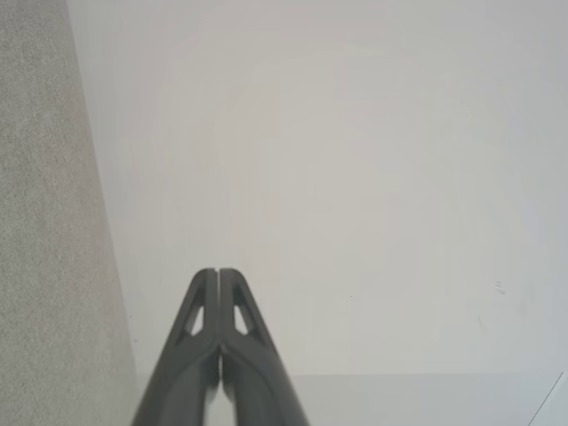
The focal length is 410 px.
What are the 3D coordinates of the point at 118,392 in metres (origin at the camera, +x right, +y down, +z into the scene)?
(-0.186, 0.203, 0.441)

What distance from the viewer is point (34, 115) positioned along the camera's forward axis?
0.822ft

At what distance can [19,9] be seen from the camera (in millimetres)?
235

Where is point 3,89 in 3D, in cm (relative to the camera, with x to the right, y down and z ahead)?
(-16.1, -7.2, 21.5)

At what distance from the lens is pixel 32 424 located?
0.24 m

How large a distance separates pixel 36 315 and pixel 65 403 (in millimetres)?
88

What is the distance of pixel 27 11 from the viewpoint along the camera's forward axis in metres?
0.25

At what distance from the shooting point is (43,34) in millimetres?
271

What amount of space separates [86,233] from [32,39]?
16.0 centimetres

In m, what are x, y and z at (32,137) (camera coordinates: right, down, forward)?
(-0.163, -0.049, 0.247)

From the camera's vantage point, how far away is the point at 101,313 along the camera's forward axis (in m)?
0.38

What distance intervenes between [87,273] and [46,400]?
0.365 feet

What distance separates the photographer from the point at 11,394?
0.720 ft

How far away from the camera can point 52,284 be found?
0.27m

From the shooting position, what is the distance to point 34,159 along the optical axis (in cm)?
24.7
